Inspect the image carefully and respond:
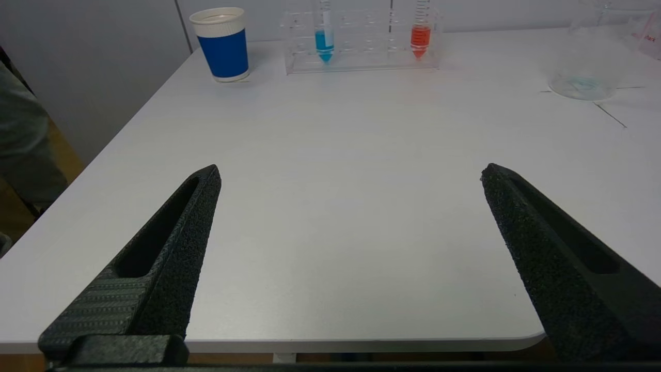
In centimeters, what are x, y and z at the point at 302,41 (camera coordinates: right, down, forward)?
(-3.9, -22.6, 52.8)

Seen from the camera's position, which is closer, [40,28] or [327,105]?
[327,105]

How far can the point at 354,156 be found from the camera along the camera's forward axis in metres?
0.356

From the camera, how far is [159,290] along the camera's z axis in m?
0.074

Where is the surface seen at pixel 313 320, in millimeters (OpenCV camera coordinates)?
(-9, 91, 221)

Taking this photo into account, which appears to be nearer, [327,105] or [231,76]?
[327,105]

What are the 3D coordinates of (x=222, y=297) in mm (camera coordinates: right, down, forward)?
(-75, 82, 238)

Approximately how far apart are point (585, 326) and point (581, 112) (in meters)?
0.432

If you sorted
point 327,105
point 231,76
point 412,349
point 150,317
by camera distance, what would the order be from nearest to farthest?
point 150,317
point 412,349
point 327,105
point 231,76

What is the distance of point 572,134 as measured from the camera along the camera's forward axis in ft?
1.203

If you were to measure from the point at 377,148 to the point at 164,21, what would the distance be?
1.844 feet

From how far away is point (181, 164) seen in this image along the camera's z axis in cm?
36.7

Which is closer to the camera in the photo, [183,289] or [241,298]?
[183,289]

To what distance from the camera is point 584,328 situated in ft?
0.230

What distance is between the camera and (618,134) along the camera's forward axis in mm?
362

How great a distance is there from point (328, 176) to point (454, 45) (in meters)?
0.423

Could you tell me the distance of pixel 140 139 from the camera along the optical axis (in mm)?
414

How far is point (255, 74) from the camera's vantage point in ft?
1.801

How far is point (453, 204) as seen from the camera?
0.294 metres

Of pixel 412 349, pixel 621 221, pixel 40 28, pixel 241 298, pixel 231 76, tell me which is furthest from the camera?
pixel 40 28

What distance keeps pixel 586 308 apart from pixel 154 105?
1.762ft

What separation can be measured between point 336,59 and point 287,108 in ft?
0.465

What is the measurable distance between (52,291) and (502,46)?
0.695 metres
